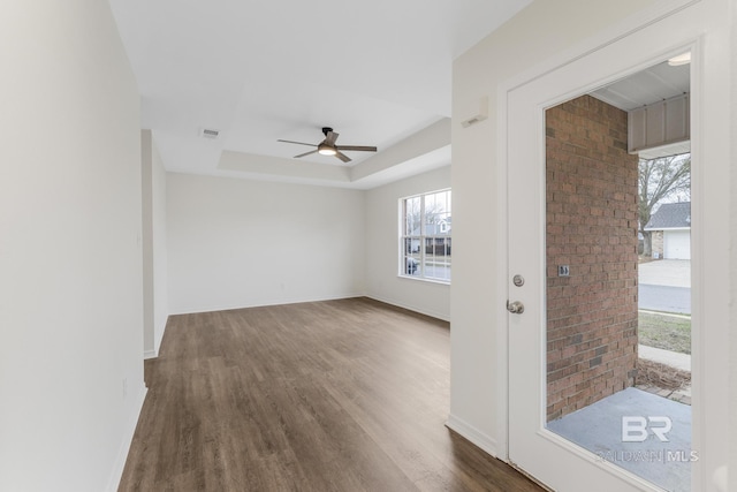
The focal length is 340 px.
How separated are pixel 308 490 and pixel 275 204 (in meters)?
5.60

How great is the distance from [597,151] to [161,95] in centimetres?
318

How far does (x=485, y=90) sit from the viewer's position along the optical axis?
2070mm

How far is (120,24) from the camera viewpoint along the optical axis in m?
1.94

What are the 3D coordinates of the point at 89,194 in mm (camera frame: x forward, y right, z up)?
(1406, -1169, 217)

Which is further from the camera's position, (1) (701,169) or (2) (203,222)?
(2) (203,222)

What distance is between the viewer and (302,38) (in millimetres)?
2115

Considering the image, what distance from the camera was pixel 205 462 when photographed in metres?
1.93

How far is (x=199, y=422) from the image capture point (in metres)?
2.36

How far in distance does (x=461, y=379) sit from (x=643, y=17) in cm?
207

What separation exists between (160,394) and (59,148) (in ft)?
7.91

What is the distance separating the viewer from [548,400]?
175 centimetres

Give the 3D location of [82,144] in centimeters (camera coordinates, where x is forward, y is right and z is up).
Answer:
(131, -112, 40)

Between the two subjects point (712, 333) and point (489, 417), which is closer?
point (712, 333)

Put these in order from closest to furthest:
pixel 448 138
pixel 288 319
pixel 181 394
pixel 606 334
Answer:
pixel 606 334 → pixel 181 394 → pixel 448 138 → pixel 288 319

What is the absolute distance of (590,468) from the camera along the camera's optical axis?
152 centimetres

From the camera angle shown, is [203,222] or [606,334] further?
[203,222]

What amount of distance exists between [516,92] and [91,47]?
2064mm

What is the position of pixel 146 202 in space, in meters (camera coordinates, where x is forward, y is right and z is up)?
(3.57, -2.36, 0.47)

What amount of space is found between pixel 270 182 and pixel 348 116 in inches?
120

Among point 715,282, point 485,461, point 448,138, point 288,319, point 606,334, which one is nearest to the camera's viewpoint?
point 715,282

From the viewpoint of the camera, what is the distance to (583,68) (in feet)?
5.13

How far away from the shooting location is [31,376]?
88 cm
